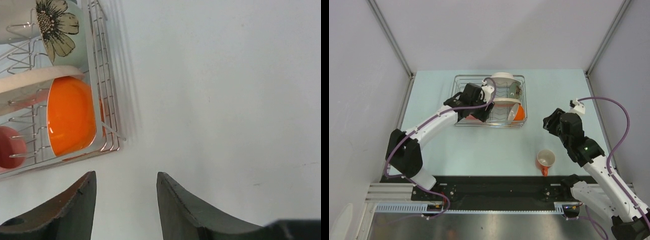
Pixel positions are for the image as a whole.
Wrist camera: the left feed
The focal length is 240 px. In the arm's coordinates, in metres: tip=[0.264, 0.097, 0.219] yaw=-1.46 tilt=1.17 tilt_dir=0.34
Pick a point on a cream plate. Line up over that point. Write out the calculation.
Cream plate: at (2, 93)
Spot straight below the gripper: (198, 190)
Offset right in the picture: about -0.150 m
Offset up in the picture: about 0.097 m
Picture right, in the arm's axes = (cos(yaw), sin(yaw)) = (cos(-1.46), sin(-1.46)) = (0.111, -0.994)
Picture up, in the arm's axes = (-sin(yaw), cos(yaw)) = (0.994, 0.111)
Move = offset right * picture right + offset up * picture up = -0.150 * (0.111, -0.994) + 0.097 * (0.994, 0.111) = (0.080, 0.160) m
Goal = tip + move = (0.264, 0.097) + (0.080, 0.160) = (0.344, 0.257) m
Distance to move = sqrt(0.080^2 + 0.160^2) = 0.179 m
Already lined up (within 0.02 m)? 0.179 >= 0.02, so no
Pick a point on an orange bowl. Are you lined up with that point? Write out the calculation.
Orange bowl: at (70, 113)
Spot straight below the gripper: (198, 190)
Offset right in the picture: about -0.111 m
Offset up in the picture: about 0.087 m
Picture right, in the arm's axes = (cos(yaw), sin(yaw)) = (cos(-1.46), sin(-1.46)) = (0.111, -0.994)
Picture up, in the arm's axes = (-sin(yaw), cos(yaw)) = (0.994, 0.111)
Move = offset right * picture right + offset up * picture up = -0.111 * (0.111, -0.994) + 0.087 * (0.994, 0.111) = (0.074, 0.120) m
Goal = tip + move = (0.264, 0.097) + (0.074, 0.120) = (0.338, 0.217) m
Distance to move = sqrt(0.074^2 + 0.120^2) = 0.141 m
Lined up (within 0.02 m)? 0.141 >= 0.02, so no
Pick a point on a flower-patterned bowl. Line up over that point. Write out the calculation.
Flower-patterned bowl: at (60, 28)
Spot straight below the gripper: (198, 190)
Offset right in the picture: about -0.131 m
Offset up in the picture: about 0.207 m
Picture right, in the arm's axes = (cos(yaw), sin(yaw)) = (cos(-1.46), sin(-1.46)) = (0.111, -0.994)
Picture up, in the arm's axes = (-sin(yaw), cos(yaw)) = (0.994, 0.111)
Move = offset right * picture right + offset up * picture up = -0.131 * (0.111, -0.994) + 0.207 * (0.994, 0.111) = (0.191, 0.153) m
Goal = tip + move = (0.264, 0.097) + (0.191, 0.153) = (0.455, 0.250) m
Distance to move = sqrt(0.191^2 + 0.153^2) = 0.245 m
Already lined up (within 0.02 m)? 0.245 >= 0.02, so no
